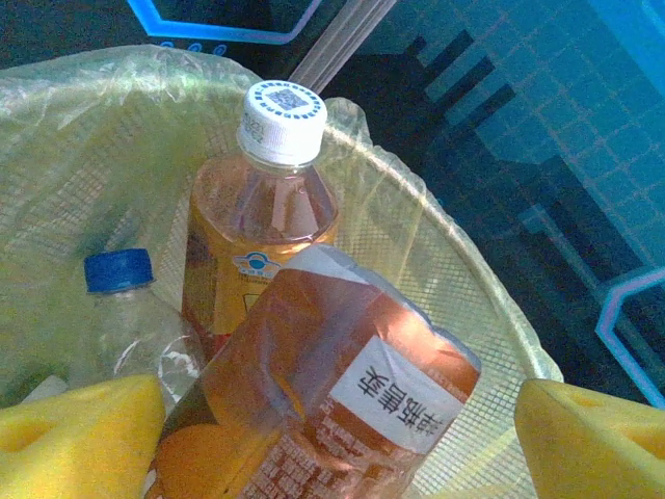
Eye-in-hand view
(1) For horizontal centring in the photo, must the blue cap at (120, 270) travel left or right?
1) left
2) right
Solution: 2
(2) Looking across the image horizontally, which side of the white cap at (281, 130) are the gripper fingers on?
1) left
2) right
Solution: 2
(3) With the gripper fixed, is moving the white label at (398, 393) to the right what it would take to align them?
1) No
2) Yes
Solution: 1
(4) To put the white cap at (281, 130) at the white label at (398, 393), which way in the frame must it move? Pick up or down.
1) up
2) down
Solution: 2
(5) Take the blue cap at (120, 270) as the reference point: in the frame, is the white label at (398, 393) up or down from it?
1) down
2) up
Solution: 1
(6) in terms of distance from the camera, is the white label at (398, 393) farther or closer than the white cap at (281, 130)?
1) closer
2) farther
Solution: 1
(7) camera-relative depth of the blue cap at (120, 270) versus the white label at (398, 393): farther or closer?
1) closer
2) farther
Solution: 2
